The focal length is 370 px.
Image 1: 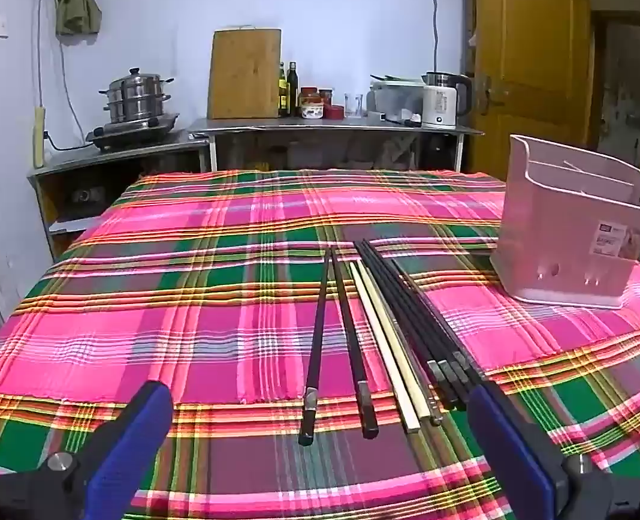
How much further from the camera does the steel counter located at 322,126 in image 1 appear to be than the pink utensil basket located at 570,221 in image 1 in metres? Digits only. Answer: 1.019
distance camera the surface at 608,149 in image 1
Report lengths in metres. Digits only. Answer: 2.733
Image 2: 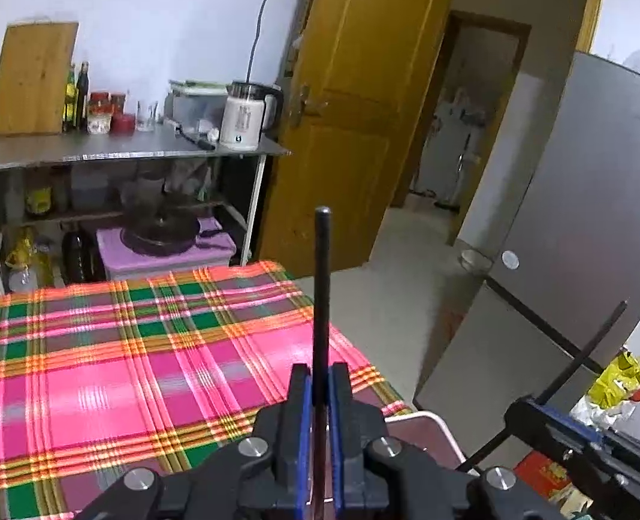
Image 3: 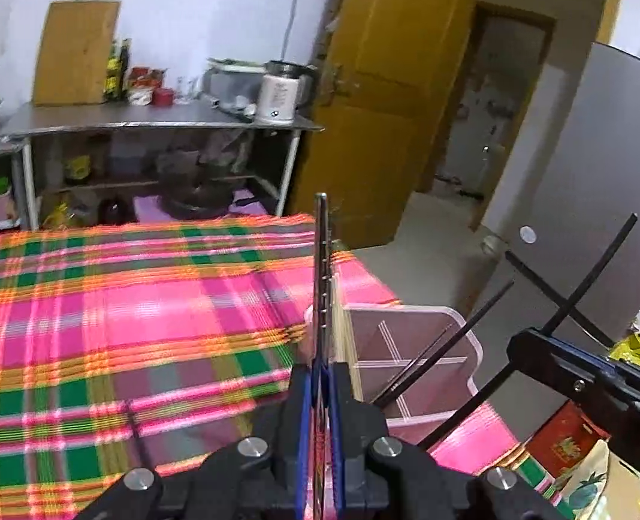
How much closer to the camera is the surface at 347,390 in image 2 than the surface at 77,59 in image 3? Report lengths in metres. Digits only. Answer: 0.940
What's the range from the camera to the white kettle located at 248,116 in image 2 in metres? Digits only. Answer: 1.183
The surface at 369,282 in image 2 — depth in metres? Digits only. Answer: 2.120
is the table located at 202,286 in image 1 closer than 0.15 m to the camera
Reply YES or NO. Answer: NO
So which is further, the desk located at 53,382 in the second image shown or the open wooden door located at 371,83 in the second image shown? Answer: open wooden door
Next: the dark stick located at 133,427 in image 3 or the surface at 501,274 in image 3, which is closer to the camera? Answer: dark stick located at 133,427 in image 3
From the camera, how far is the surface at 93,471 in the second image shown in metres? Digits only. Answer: 0.256
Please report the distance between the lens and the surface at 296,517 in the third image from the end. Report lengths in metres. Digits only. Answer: 0.140
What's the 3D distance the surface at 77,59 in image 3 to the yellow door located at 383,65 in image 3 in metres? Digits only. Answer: 1.311
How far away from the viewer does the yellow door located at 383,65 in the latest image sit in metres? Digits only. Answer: 1.508
